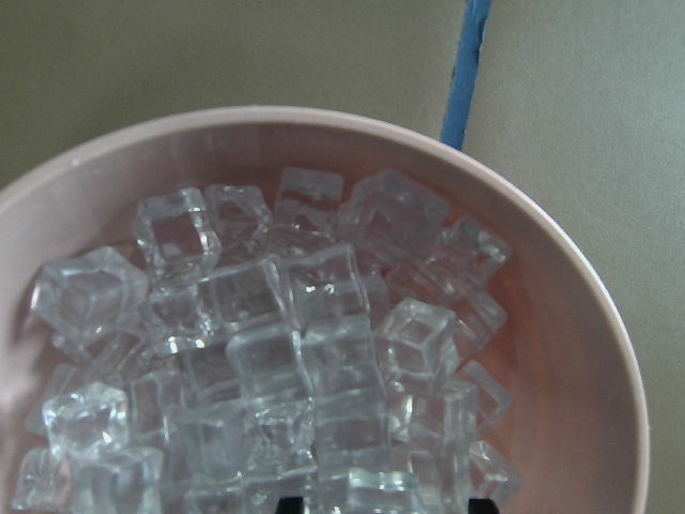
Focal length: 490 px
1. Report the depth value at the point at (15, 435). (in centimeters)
16.3 cm, roughly.
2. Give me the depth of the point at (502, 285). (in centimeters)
I'd estimate 16.4 cm.
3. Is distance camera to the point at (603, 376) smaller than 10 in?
yes
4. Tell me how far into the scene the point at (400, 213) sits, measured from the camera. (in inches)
Roughly 5.9 in from the viewpoint.
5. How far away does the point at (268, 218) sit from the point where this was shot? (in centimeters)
I'd say 16.2 cm.
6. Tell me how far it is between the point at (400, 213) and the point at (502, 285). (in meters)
My estimate is 0.045 m.
